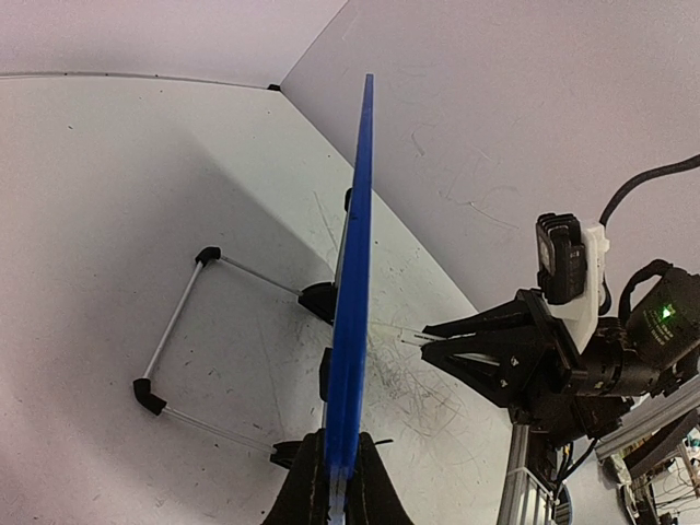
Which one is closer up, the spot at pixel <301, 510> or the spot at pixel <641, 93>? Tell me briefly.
The spot at pixel <301, 510>.
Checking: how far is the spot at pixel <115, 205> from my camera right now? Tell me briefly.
Maybe 27.7 centimetres.
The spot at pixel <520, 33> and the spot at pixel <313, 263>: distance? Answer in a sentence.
I get 51.8 centimetres.
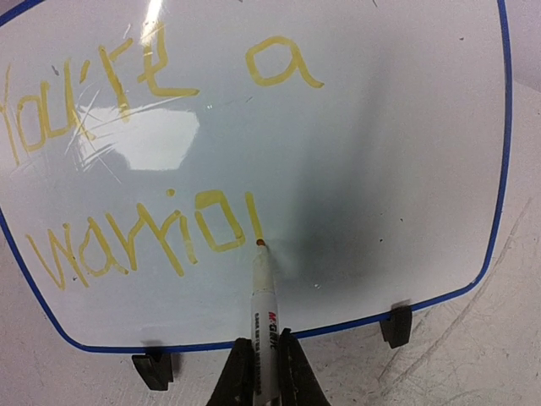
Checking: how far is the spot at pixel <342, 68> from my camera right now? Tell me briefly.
Maybe 10.8 centimetres.
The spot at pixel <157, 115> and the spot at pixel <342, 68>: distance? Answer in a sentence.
I get 7.8 centimetres.
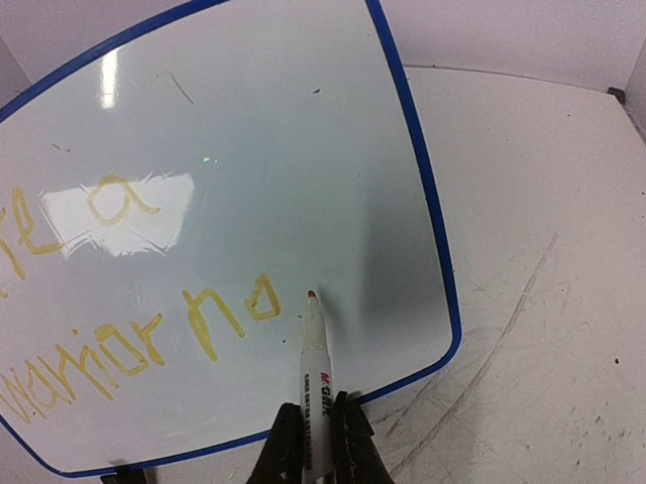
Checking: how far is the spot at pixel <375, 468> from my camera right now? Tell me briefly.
Maybe 6.4 centimetres.
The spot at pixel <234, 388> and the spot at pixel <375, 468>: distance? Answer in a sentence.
I get 11.5 centimetres.
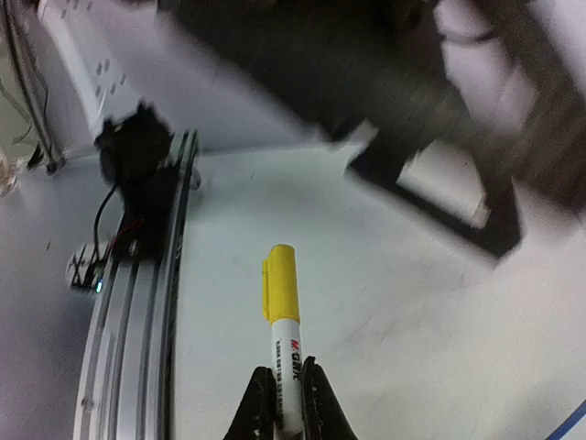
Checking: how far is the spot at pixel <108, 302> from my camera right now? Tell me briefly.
Maybe 32.5 centimetres.
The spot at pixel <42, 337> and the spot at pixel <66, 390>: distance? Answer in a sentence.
I get 8.4 centimetres.
